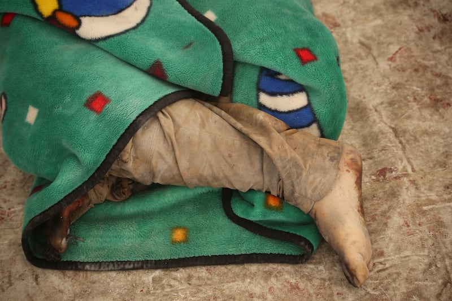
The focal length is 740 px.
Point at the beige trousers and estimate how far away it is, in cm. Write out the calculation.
Location: (224, 155)
Edges: (122, 151), (339, 158)
Size in the image = √((339 − 122)² + (158 − 151)²) = 217 px
True size ≈ 35.0 cm
Distance from the camera = focal length × true size ÷ size in the image = 740 × 35.0 ÷ 217 = 119.4 cm
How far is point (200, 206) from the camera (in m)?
1.302
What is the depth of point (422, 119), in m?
1.402
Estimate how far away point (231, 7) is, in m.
1.272
